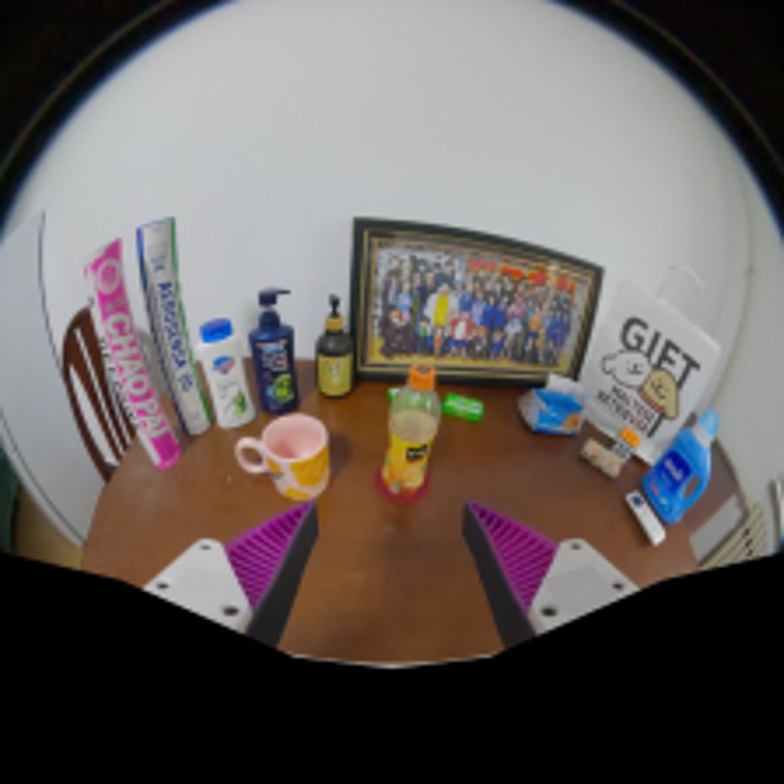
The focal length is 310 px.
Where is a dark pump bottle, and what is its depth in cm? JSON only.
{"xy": [274, 341], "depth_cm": 48.0}
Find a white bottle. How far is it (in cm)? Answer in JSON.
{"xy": [218, 348], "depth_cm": 43.2}
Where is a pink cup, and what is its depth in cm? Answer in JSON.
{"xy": [295, 446], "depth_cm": 46.6}
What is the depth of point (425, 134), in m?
0.456
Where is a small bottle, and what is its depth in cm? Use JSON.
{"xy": [414, 411], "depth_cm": 35.7}
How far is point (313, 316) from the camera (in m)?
0.687
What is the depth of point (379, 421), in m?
0.596
